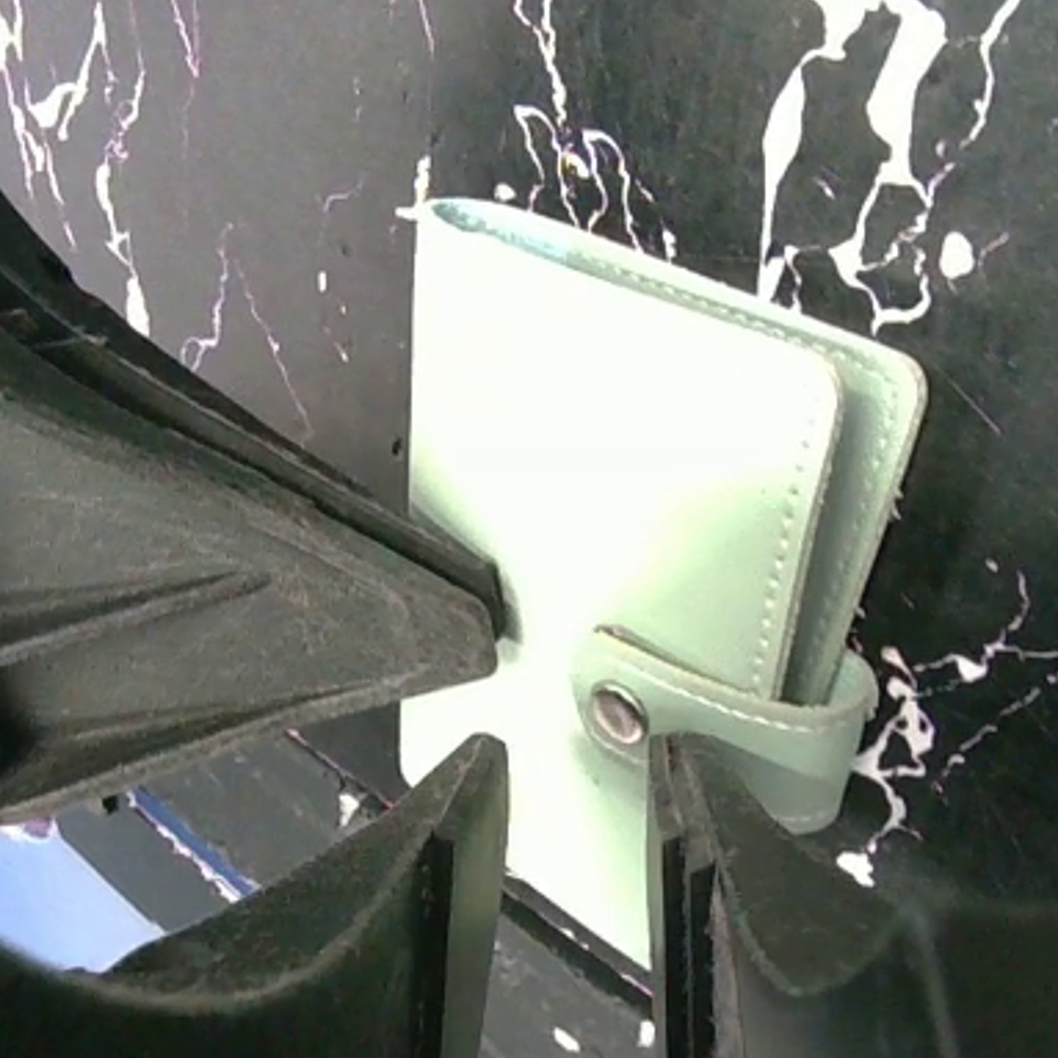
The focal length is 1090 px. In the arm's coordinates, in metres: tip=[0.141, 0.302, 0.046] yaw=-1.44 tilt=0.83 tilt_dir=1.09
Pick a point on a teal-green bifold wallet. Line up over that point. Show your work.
Teal-green bifold wallet: pixel (672, 454)
Going straight down, the gripper lands at: (628, 720)
Error right in the picture: about 0.004 m
Error up in the picture: about 0.040 m
Picture right, in the arm's axes = (cos(yaw), sin(yaw)) = (cos(-1.44), sin(-1.44)) = (0.130, -0.991)
Picture up, in the arm's axes = (-sin(yaw), cos(yaw)) = (0.991, 0.130)
Move = error right * picture right + error up * picture up = 0.004 * (0.130, -0.991) + 0.040 * (0.991, 0.130) = (0.040, 0.001) m
New position = tip + move = (0.141, 0.302) + (0.040, 0.001) = (0.181, 0.303) m
Distance to move = sqrt(0.040^2 + 0.001^2) = 0.040 m
Lined up before moving (within 0.02 m)? 0.040 >= 0.02, so no
